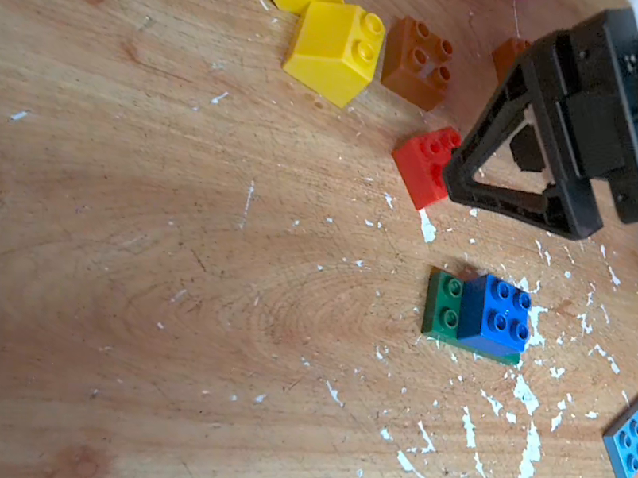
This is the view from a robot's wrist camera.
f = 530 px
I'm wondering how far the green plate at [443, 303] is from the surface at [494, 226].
roughly 6.8 centimeters
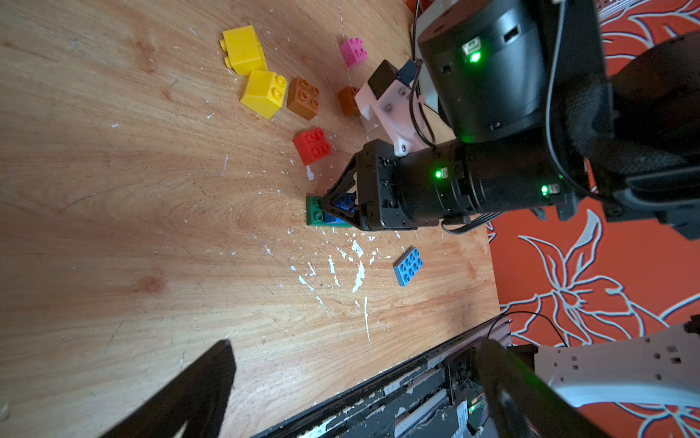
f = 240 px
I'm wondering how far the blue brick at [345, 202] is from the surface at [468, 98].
roughly 14.6 centimeters
